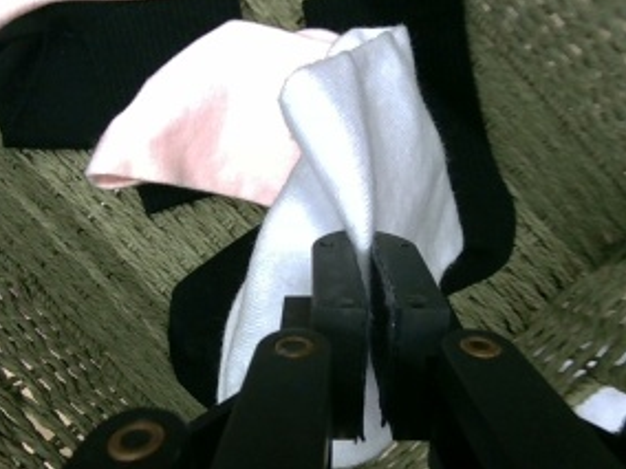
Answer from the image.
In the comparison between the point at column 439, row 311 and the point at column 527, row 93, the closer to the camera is the point at column 439, row 311.
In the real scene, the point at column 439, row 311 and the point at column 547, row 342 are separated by 15.8 centimetres, point to point.
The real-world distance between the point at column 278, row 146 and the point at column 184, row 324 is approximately 9.8 centimetres.
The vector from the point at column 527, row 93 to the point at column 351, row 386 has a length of 20.2 centimetres.
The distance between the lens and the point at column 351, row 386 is 8.0 centimetres.
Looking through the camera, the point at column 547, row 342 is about 20.8 centimetres away.
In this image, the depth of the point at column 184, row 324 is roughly 23.4 centimetres.
